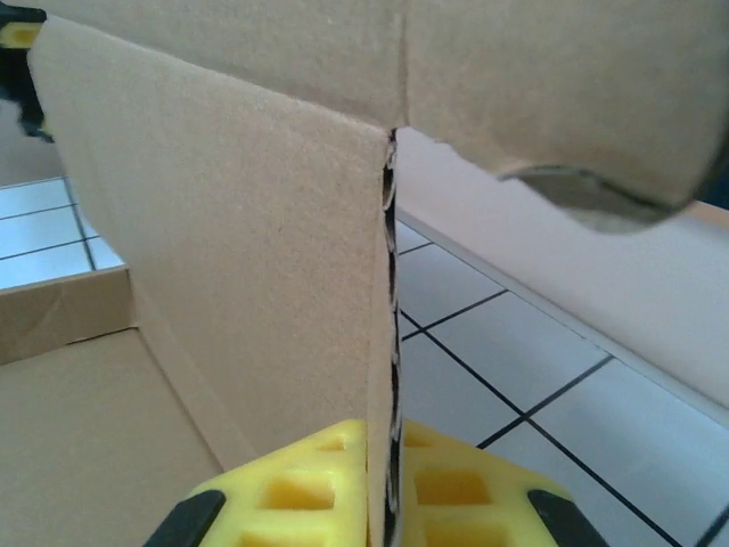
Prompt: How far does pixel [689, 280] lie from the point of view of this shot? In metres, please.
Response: 0.306m

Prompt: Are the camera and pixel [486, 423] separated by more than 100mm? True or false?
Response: true

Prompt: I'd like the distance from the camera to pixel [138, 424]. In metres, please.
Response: 0.269m

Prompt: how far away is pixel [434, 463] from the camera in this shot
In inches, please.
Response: 2.8in

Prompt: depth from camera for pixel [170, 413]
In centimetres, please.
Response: 27.4cm

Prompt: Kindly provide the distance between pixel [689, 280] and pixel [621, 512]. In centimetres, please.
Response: 16.7cm

